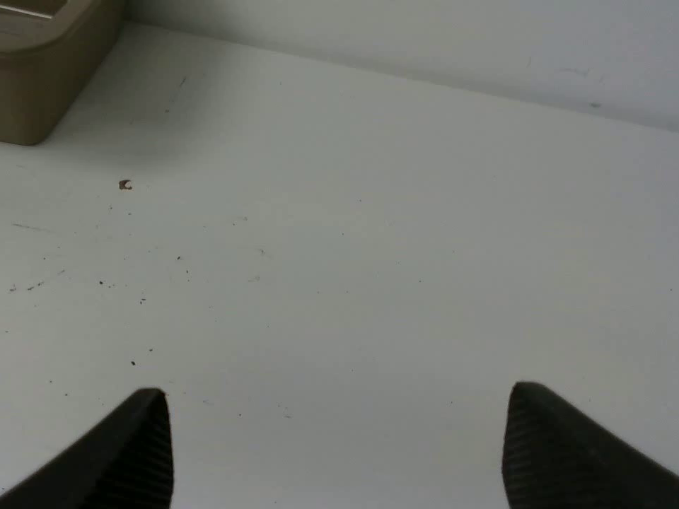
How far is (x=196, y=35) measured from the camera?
0.565m

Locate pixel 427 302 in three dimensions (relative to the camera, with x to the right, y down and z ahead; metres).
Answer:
(0.053, 0.029, 0.390)

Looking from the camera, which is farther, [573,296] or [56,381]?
[573,296]

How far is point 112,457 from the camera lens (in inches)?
3.44

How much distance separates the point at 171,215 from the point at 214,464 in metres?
0.170

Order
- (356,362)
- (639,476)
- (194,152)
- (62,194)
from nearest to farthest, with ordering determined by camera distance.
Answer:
(639,476), (356,362), (62,194), (194,152)

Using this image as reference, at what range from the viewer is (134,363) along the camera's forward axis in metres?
0.324

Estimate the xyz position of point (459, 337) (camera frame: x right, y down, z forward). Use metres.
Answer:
(0.070, 0.048, 0.375)

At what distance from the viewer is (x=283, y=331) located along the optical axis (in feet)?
1.164

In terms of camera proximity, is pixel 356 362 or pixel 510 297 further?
pixel 510 297

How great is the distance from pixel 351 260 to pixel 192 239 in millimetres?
100

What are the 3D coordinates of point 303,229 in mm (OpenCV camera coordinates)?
(-24, -16, 416)

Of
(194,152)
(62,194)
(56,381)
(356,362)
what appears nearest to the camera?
(56,381)

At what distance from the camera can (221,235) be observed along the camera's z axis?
0.398 meters

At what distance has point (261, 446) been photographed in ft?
1.000

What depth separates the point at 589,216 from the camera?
480 mm

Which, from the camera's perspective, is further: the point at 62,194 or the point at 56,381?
the point at 62,194

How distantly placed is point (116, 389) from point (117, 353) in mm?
21

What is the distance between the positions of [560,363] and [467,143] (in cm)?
21.0

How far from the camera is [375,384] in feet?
1.121

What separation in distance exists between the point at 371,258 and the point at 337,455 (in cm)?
13.9

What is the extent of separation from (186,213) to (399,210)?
145 millimetres

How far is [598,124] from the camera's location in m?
0.576
